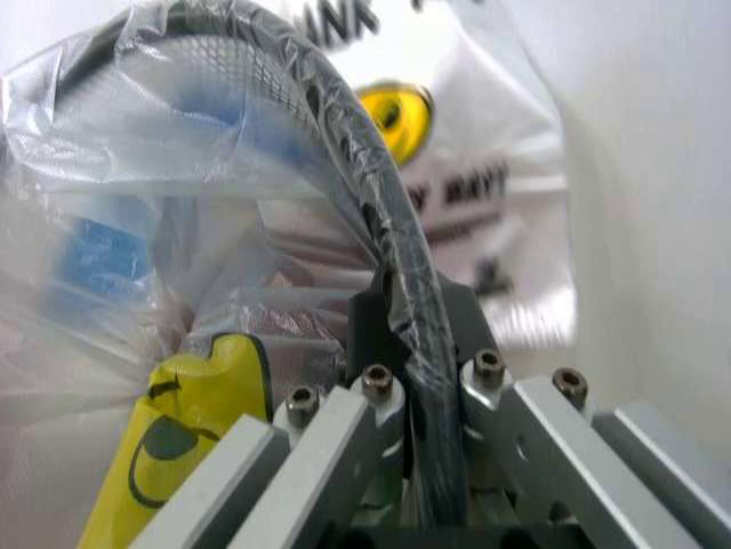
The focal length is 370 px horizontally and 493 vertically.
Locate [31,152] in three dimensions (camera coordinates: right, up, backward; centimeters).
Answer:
(-14.3, 4.0, -15.8)

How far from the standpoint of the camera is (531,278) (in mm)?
339

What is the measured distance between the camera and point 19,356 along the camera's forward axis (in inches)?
6.74

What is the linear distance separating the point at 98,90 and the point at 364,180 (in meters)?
0.119

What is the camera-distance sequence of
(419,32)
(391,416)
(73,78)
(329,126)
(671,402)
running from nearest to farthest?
(391,416) < (329,126) < (73,78) < (419,32) < (671,402)

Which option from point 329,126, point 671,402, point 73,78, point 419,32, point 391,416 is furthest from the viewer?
point 671,402

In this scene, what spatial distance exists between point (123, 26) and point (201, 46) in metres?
0.032

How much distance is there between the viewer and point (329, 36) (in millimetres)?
356

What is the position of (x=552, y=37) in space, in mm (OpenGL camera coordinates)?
(174, 164, -336)

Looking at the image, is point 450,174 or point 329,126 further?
point 450,174

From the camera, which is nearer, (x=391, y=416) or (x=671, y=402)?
(x=391, y=416)

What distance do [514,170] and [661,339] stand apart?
209 millimetres

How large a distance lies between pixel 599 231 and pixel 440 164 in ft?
0.560

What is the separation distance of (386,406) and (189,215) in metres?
0.133

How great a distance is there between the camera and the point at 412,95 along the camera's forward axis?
1.084ft

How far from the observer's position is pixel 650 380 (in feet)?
1.242

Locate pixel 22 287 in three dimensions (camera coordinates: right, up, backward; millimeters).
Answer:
(-156, -4, -168)

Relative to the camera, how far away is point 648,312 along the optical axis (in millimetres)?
366

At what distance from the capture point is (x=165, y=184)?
0.167m

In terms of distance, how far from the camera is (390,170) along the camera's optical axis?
104mm

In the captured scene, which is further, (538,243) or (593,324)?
(593,324)

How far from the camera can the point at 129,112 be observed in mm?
151

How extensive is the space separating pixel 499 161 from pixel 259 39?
0.838ft
